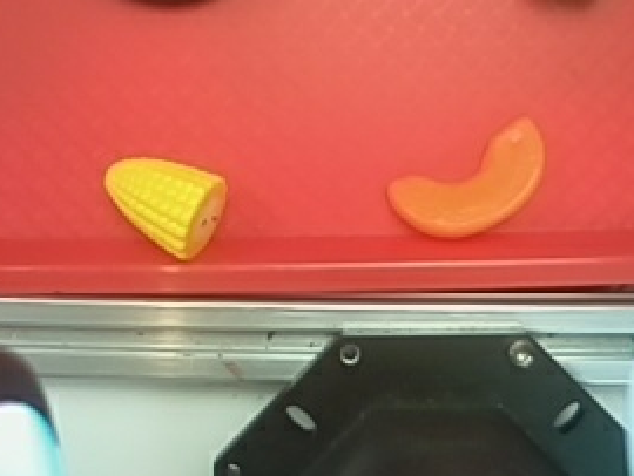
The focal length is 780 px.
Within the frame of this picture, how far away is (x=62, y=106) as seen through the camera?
11.31 inches

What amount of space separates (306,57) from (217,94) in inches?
1.41

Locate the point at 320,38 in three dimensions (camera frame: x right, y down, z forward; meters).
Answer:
(0.001, -0.073, 0.280)

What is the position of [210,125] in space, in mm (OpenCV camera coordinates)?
(-40, -41, 286)

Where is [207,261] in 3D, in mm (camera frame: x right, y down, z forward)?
(-39, 8, 280)

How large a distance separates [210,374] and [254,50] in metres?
0.119

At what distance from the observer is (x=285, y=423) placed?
275mm

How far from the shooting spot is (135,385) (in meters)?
0.295

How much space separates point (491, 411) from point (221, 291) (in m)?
0.101

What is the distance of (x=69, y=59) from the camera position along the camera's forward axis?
0.936ft

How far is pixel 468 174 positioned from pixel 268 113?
0.077 metres

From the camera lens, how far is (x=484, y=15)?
0.277 m

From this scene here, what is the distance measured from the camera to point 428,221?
0.280 m

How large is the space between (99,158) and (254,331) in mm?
85

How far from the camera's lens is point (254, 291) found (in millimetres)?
282

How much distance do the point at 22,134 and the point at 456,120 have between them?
16.1 cm

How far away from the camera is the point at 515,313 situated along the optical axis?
280 millimetres

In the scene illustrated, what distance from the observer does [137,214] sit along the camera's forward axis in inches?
10.72
